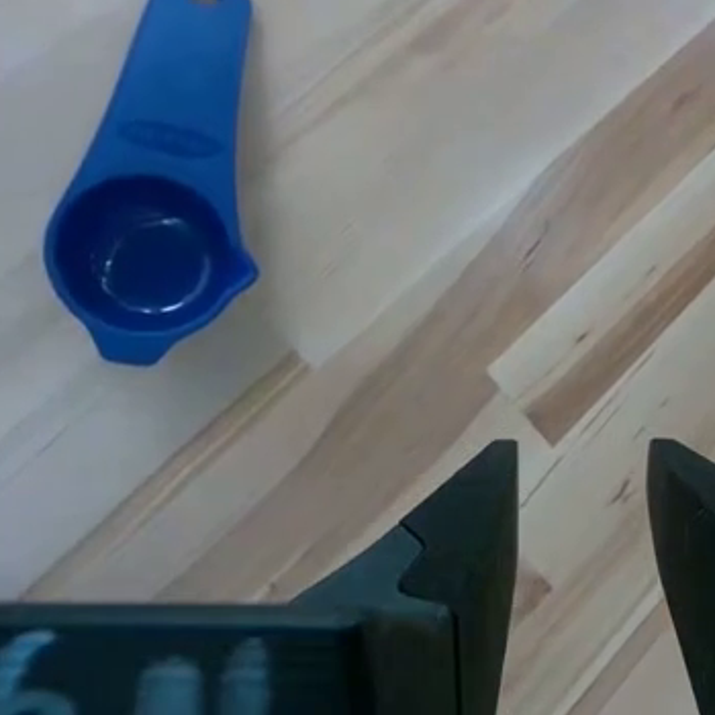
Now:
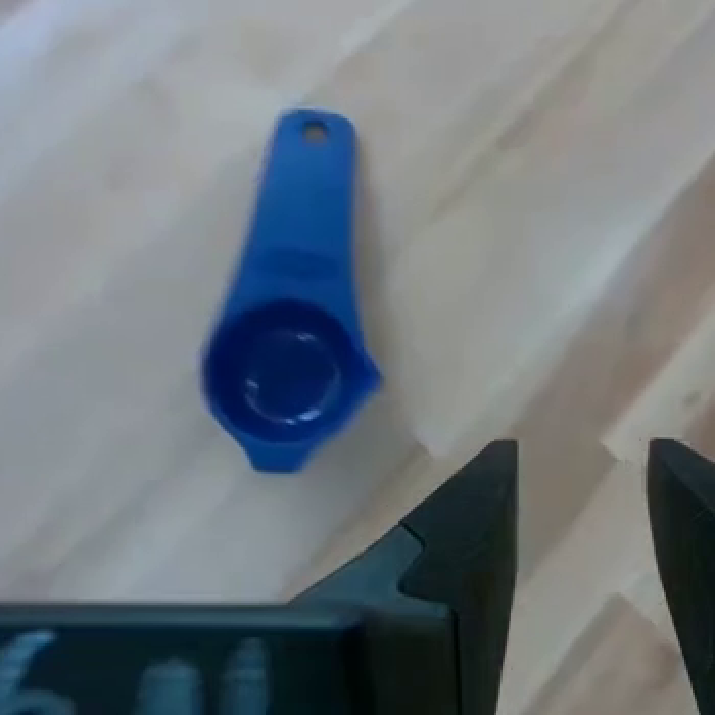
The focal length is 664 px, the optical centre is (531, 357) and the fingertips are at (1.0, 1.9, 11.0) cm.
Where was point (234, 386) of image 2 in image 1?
[86, 265]
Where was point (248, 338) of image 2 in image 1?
[106, 213]
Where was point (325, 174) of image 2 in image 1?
[215, 44]
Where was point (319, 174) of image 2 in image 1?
[207, 43]
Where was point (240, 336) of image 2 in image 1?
[96, 210]
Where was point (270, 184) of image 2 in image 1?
[145, 45]
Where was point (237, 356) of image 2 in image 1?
[92, 232]
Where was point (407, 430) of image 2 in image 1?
[279, 335]
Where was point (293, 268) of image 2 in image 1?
[166, 143]
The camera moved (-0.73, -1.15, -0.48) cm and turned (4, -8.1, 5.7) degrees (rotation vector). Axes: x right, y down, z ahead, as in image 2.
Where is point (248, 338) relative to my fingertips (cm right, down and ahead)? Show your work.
Same point in image 1: (106, 213)
Lens distortion: small
Without the rotation = (106, 213) rotated by (-4, 8.1, -5.7) degrees = (223, 304)
Parallax in y = 304 - 338 = -34 px
Pixels from centre = 304 - 357 = -53 px
Depth = (focal length · move down - pixels from centre · move ahead) / parallax = (664 · (-1.15) - (-53) · (-0.48)) / (-34) = (-763.6 - 25.44) / (-34) = -789.04 / (-34) = 23.2 cm
Right of the camera = (x - centre x) · depth / focal length = (248 - 531) · 23.2 / 664 = -9.9 cm
Down from the camera = (y - centre y) · depth / focal length = (338 - 357) · 23.2 / 664 = -0.7 cm
From the fingertips = (right, down, depth) - fingertips = (-9.9, -0.7, 23.2) - (1.0, 1.9, 11.0) = (-10.9, -2.6, 12.2) cm
If I closed now, would that point be between the fingertips? no
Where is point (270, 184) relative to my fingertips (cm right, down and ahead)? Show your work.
Same point in image 1: (145, 45)
Lens distortion: small, but the shift is too small to rely on once the turn is undone
Depth by eye ≈ 23.5 cm
Right of the camera = (x - centre x) · depth / focal length = (270 - 531) · 23.5 / 664 = -9.2 cm
Down from the camera = (y - centre y) · depth / focal length = (184 - 357) · 23.5 / 664 = -6.1 cm
From the fingertips = (right, down, depth) - fingertips = (-9.2, -6.1, 23.5) - (1.0, 1.9, 11.0) = (-10.2, -8.0, 12.5) cm
If I closed now, would that point be between the fingertips? no
